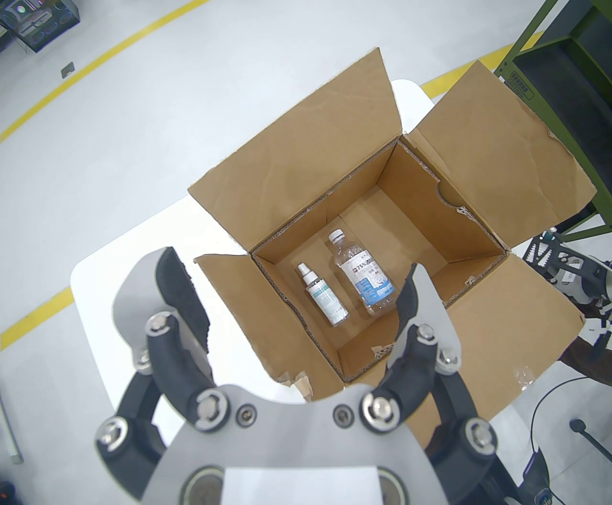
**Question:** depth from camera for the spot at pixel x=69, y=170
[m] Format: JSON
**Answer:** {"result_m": 1.339}

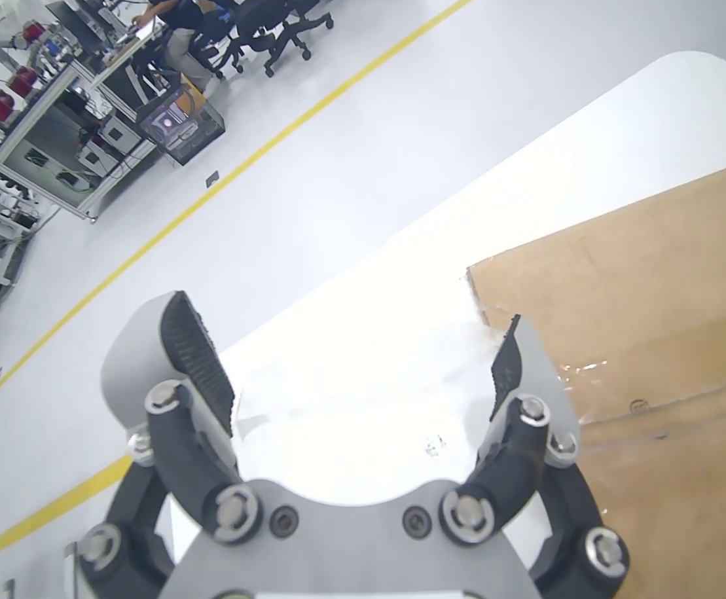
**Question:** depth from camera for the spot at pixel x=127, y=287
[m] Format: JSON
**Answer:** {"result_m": 2.023}

